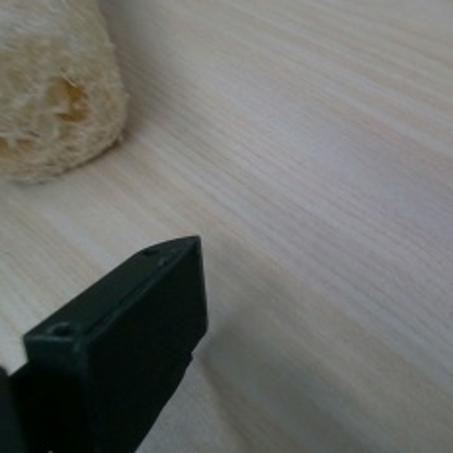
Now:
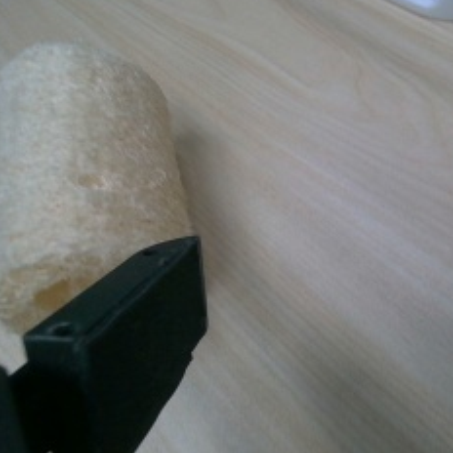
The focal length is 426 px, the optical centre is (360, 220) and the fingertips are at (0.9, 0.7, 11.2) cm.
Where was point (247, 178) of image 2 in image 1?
[180, 28]
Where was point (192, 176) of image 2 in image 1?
[119, 29]
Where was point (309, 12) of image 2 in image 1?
out of view
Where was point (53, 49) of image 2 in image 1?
out of view
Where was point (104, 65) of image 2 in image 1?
out of view
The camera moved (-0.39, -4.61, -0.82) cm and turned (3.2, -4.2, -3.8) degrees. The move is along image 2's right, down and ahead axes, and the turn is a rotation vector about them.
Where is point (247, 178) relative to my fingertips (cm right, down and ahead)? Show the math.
Same point in image 1: (180, 28)
Lens distortion: small
Corrected for the turn = (180, 28) rotated by (-3.2, 4.2, 3.8) degrees = (231, 51)
Parallax in y = 51 - 178 = -127 px
Pixels from centre = 51 - 220 = -169 px
Depth = (focal length * move down - pixels from centre * move ahead) / parallax = (426 * (-4.61) - (-169) * (-0.82)) / (-127) = (-1963.86 - 138.58) / (-127) = -2102.44 / (-127) = 16.6 cm
Right of the camera = (x - centre x) * depth / focal length = (247 - 360) * 16.6 / 426 = -4.4 cm
Down from the camera = (y - centre y) * depth / focal length = (178 - 220) * 16.6 / 426 = -1.6 cm
From the fingertips = (right, down, depth) - fingertips = (-4.4, -1.6, 16.6) - (0.9, 0.7, 11.2) = (-5.3, -2.3, 5.4) cm
Between the fingers? no
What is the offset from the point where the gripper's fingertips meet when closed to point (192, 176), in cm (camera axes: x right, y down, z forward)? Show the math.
Same point in image 1: (119, 29)
Lens distortion: small
Corrected for the turn = (119, 29) rotated by (-3.2, 4.2, 3.8) degrees = (175, 50)
Parallax in y = 50 - 176 = -126 px
Pixels from centre = 50 - 220 = -170 px
Depth = (focal length * move down - pixels from centre * move ahead) / parallax = (426 * (-4.61) - (-170) * (-0.82)) / (-126) = (-1963.86 - 139.4) / (-126) = -2103.26 / (-126) = 16.7 cm
Right of the camera = (x - centre x) * depth / focal length = (192 - 360) * 16.7 / 426 = -6.6 cm
Down from the camera = (y - centre y) * depth / focal length = (176 - 220) * 16.7 / 426 = -1.7 cm
From the fingertips = (right, down, depth) - fingertips = (-6.6, -1.7, 16.7) - (0.9, 0.7, 11.2) = (-7.5, -2.4, 5.5) cm
Between the fingers? no
